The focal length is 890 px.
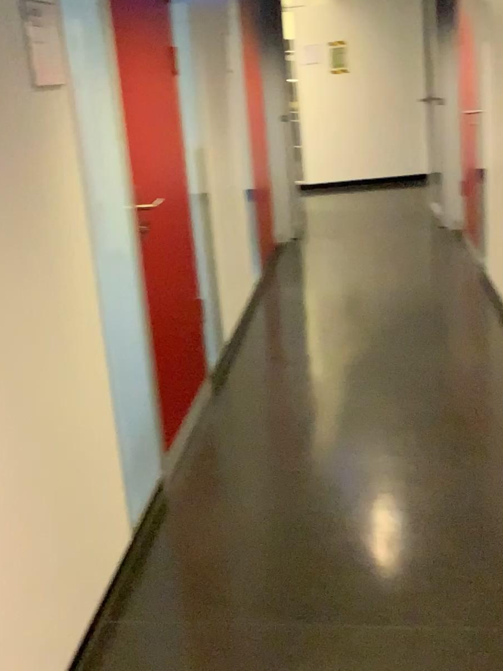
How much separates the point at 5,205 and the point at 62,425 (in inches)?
25.2

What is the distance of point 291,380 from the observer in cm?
432

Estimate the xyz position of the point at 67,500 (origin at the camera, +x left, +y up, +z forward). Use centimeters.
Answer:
(49, -44, 237)

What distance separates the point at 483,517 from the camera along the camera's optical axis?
293 centimetres

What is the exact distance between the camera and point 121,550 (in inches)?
112

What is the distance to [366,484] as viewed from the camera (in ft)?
10.5

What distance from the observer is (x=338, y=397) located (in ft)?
13.3

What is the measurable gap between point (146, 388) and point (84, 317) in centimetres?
73

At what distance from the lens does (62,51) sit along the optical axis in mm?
2477

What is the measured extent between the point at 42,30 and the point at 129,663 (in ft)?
5.54

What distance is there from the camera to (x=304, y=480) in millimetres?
3285

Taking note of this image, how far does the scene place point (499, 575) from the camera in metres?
2.61

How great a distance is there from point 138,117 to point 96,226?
76 cm

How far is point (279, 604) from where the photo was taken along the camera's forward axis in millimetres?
2548

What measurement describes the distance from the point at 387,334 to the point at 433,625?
102 inches

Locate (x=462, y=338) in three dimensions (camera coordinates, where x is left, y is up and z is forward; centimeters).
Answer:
(-109, -1, 469)

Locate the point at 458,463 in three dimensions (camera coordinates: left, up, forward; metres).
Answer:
(-0.75, -0.46, 3.32)
